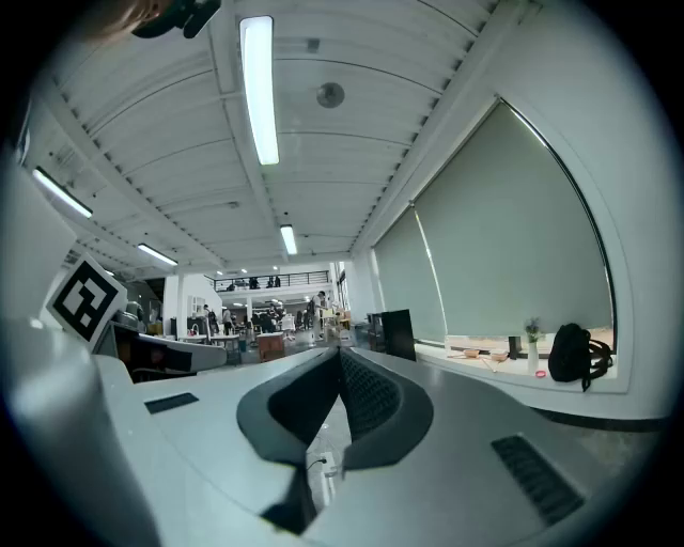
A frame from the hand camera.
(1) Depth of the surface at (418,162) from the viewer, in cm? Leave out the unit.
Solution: 164.0
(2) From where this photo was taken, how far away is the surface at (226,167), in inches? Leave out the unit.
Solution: 56.9
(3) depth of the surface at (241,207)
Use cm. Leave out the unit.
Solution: 217.4
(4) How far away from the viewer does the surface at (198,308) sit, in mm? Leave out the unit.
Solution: 4855
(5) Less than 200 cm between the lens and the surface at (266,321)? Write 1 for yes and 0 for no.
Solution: 0
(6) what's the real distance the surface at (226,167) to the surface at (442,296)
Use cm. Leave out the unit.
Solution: 304.2
